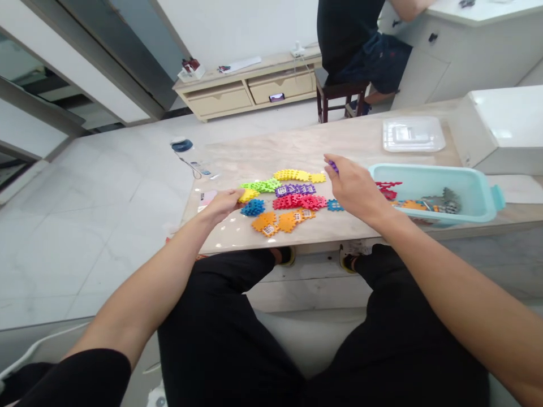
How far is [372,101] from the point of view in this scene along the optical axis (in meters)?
1.187

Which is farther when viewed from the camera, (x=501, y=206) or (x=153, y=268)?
(x=501, y=206)

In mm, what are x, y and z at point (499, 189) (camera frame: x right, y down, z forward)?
(491, -38, 345)

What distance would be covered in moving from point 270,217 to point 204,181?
0.392 meters

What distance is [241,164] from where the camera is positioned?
76.1cm

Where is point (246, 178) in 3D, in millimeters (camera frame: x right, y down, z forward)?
(-97, -129, 706)

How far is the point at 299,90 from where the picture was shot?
1556 mm

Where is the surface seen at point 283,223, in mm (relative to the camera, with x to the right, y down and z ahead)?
(36, 80, 543)

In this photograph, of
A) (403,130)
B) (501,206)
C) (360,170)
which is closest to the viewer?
(360,170)

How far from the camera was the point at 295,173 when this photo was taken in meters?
0.630

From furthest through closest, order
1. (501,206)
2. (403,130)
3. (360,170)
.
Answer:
(403,130), (501,206), (360,170)

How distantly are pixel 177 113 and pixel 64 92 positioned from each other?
1.052 m

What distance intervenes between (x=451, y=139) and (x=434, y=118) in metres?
0.135

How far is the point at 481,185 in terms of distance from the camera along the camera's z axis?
0.353 m

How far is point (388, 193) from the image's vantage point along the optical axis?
511 mm

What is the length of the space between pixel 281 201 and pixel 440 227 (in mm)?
438

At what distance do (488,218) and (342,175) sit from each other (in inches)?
12.99

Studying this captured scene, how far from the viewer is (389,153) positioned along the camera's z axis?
0.615 metres

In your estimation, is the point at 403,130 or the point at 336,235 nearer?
the point at 336,235

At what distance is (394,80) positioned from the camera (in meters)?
0.900

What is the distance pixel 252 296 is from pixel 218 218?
67.5 centimetres

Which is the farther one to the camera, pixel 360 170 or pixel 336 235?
pixel 336 235

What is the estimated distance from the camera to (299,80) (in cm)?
147.8
